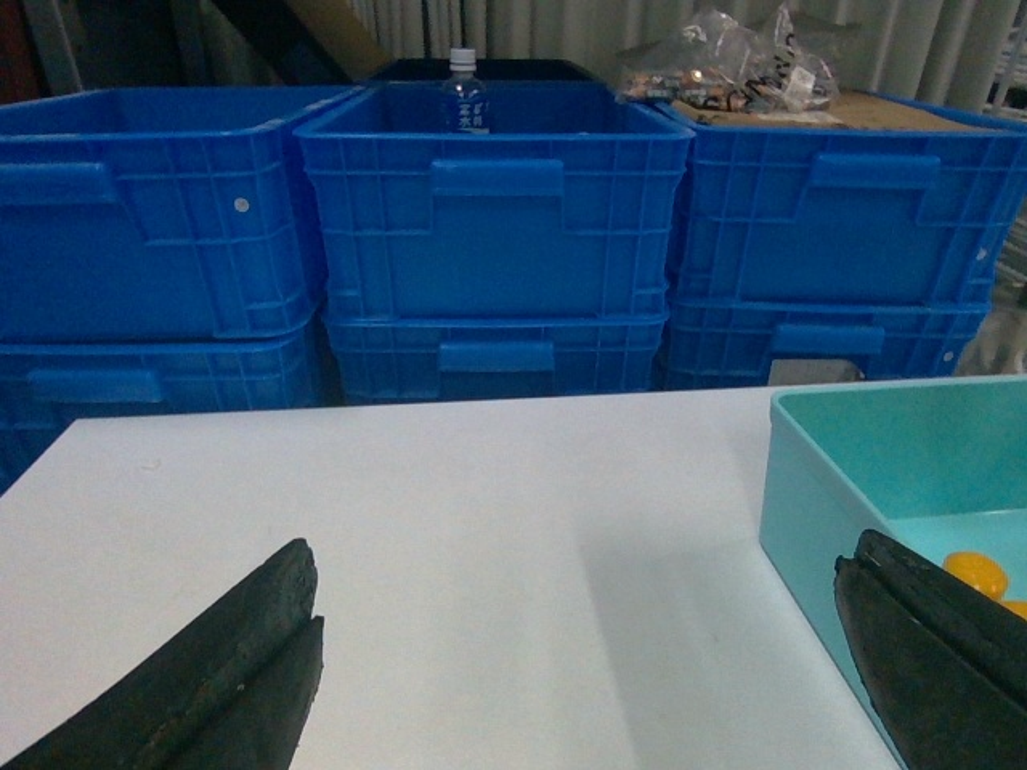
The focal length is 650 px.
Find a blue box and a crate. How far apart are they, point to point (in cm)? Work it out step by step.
Blue box: at (551, 356), depth ≈ 58.0 cm
Crate: at (539, 217), depth ≈ 52.9 cm
Offset across the image ≈ 11.1 cm
Depth offset = 58.0 - 52.9 = 5.1 cm
Distance = sqrt(offset across the image^2 + depth offset^2) = sqrt(11.1^2 + 5.1^2) = 12.2 cm
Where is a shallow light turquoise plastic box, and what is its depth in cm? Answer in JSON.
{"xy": [915, 461], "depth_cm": 39.8}
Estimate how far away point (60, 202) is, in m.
0.458
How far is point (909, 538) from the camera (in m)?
0.404
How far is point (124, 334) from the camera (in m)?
0.525
